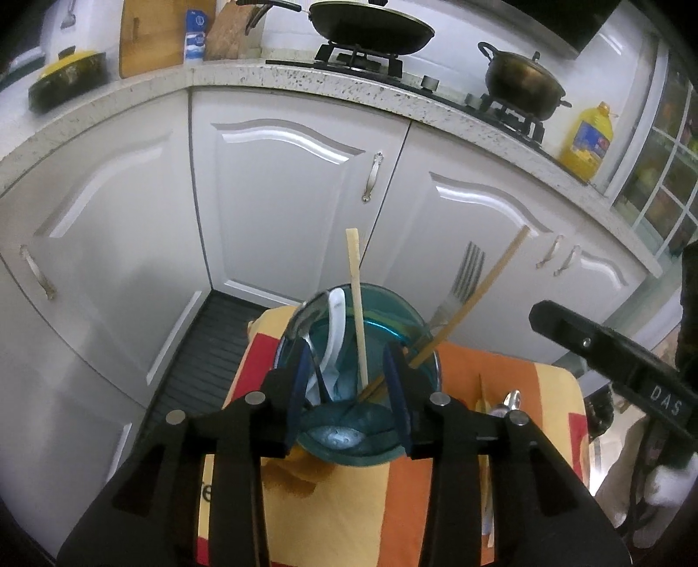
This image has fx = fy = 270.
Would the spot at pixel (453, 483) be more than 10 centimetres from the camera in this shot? no
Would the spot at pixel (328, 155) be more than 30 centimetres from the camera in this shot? yes
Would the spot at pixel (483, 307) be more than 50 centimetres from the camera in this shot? yes
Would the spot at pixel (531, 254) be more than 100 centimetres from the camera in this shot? no
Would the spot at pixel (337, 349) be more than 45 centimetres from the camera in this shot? no
